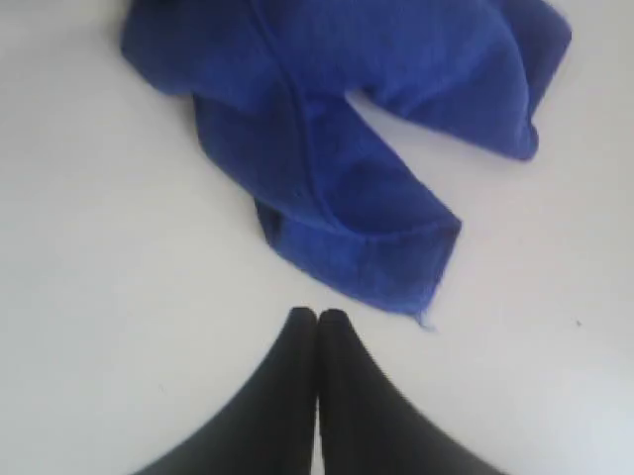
Which of the two, point (184, 335) or point (286, 40), is further from the camera? Answer: point (184, 335)
Which one's further back, point (192, 49) or point (564, 380)? Answer: point (564, 380)
Between point (284, 199) and point (513, 223), which is nearer the lens? Answer: point (284, 199)
